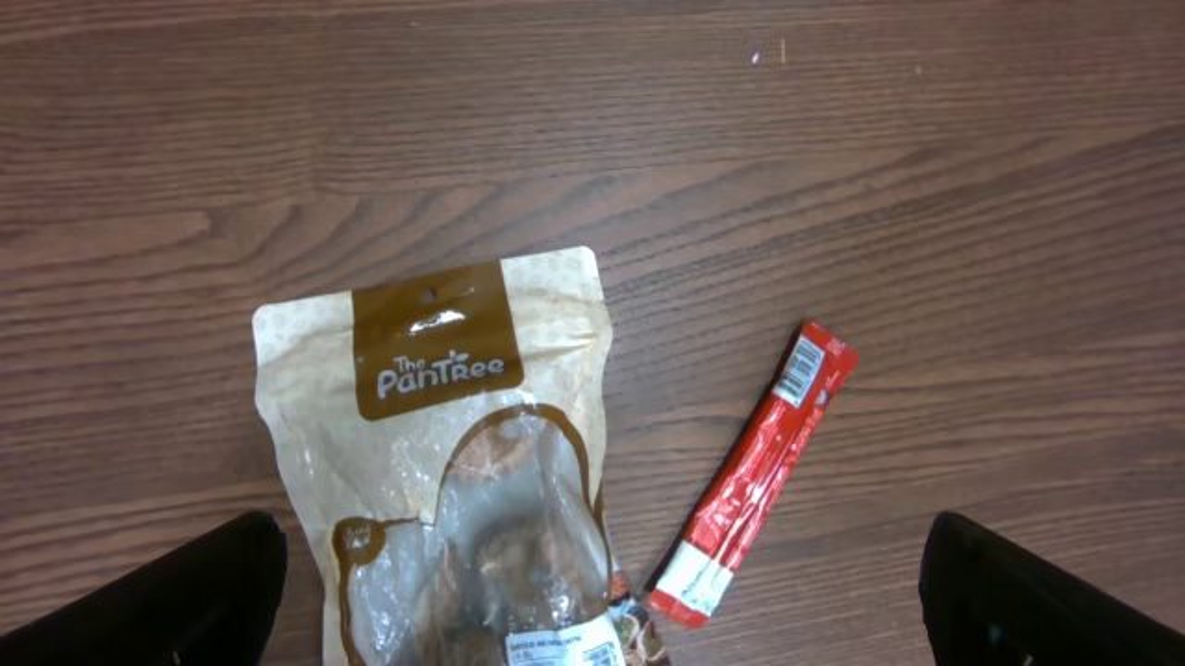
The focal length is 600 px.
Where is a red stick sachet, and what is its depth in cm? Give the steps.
Pixel: (730, 515)
Endpoints: (672, 616), (832, 337)
Apparent size = sqrt((832 - 672)^2 + (616 - 337)^2) = 322 px
True size ≈ 15.6 cm
Distance from the camera = focal length * true size / apparent size = 600 * 15.6 / 322 = 29.1 cm
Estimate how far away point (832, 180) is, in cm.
31.8
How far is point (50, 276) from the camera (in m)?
0.259
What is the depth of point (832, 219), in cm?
31.6
